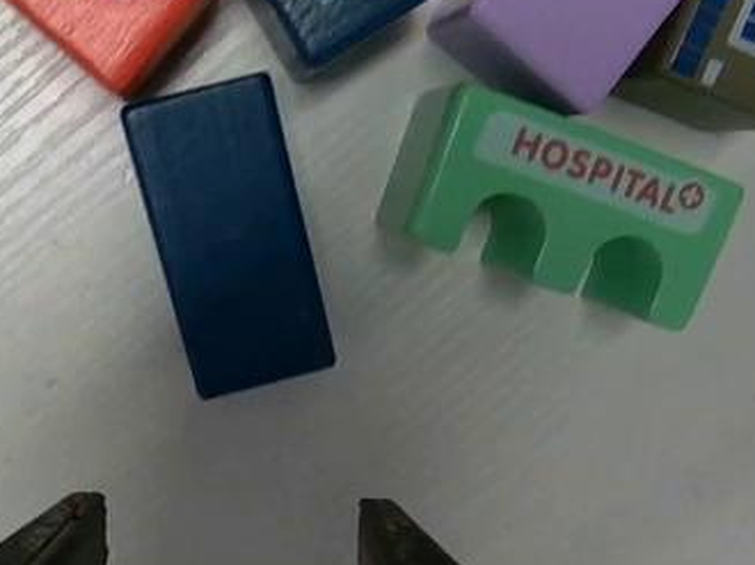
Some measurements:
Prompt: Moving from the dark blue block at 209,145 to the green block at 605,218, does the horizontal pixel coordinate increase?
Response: Yes.

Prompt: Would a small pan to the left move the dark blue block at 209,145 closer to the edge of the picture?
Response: No.

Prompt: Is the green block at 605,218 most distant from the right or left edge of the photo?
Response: Left.

